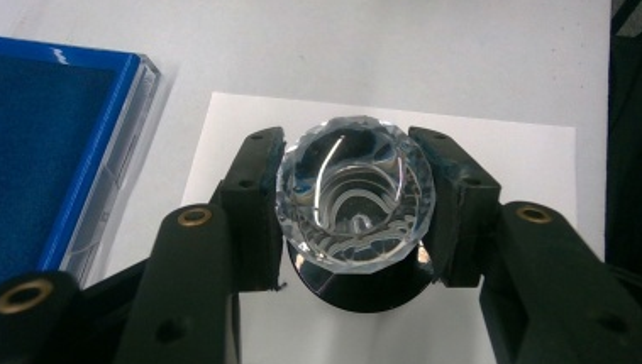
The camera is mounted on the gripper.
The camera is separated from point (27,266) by 5.2in.
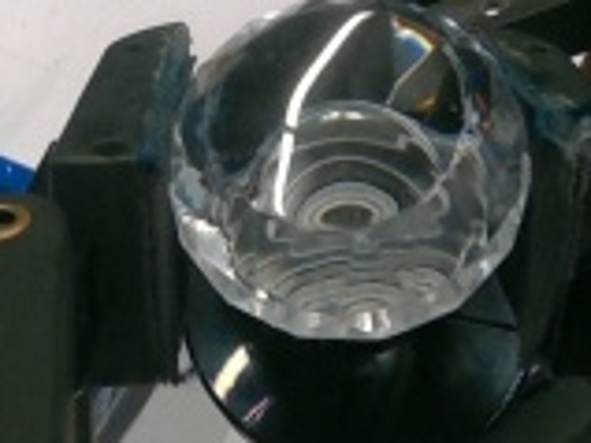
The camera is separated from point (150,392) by 8.4in.
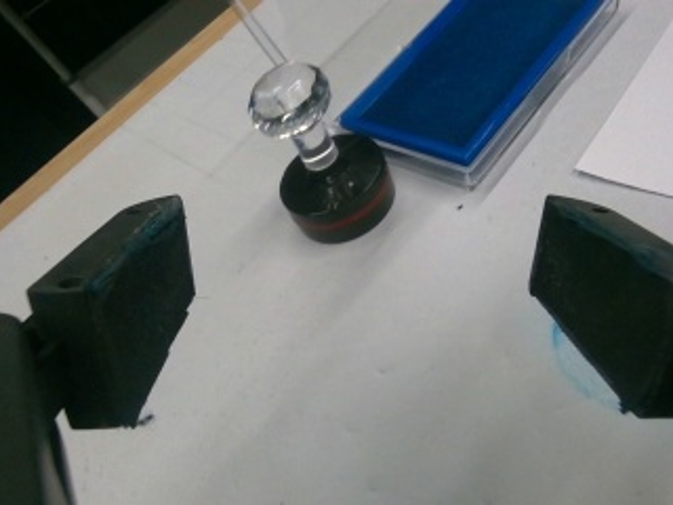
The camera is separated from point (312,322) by 7.7in.
